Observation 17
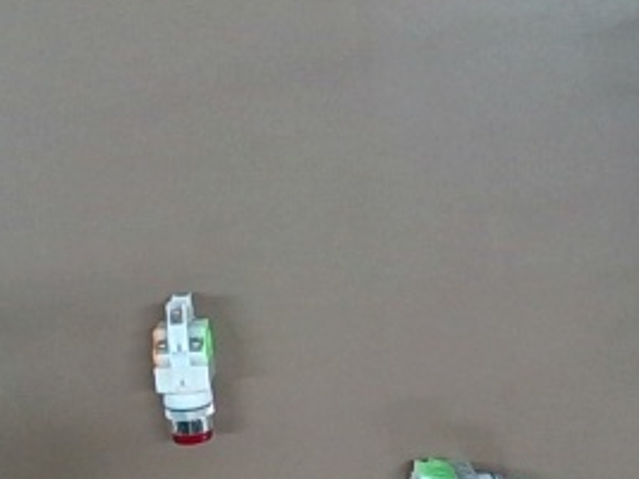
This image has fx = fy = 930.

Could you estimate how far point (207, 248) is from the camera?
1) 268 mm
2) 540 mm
2) 540 mm
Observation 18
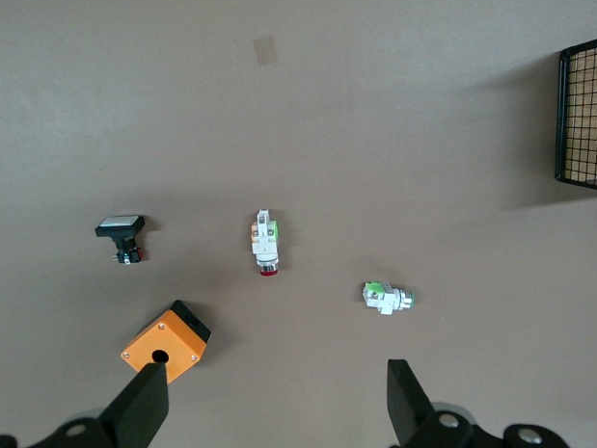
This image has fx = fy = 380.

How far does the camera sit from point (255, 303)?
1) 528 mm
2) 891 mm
1) 528 mm
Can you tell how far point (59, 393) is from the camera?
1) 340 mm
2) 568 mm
2) 568 mm
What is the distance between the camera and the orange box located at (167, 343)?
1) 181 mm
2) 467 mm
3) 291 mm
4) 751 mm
2) 467 mm
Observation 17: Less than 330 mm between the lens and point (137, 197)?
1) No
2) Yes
1) No
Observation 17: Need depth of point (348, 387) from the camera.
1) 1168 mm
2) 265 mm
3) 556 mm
3) 556 mm
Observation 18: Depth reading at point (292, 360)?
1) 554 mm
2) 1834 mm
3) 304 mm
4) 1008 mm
1) 554 mm
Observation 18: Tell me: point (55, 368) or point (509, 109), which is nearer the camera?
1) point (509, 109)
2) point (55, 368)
1) point (509, 109)
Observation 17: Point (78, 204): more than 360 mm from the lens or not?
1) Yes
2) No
1) Yes
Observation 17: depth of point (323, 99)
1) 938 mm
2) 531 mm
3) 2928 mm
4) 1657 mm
2) 531 mm
